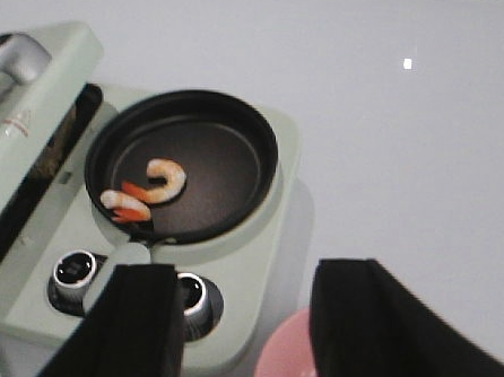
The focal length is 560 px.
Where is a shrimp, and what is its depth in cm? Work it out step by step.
Pixel: (129, 209)
Opposite edges: (104, 206), (146, 206)
Size in the image = 146 - 104 = 42 px
True size ≈ 3.3 cm
Distance = focal length × true size / size in the image = 560 × 3.3 / 42 = 44.0 cm
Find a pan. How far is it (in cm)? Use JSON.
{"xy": [209, 131], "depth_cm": 52.1}
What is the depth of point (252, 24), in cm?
72.6
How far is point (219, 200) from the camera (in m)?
0.464
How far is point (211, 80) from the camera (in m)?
0.659
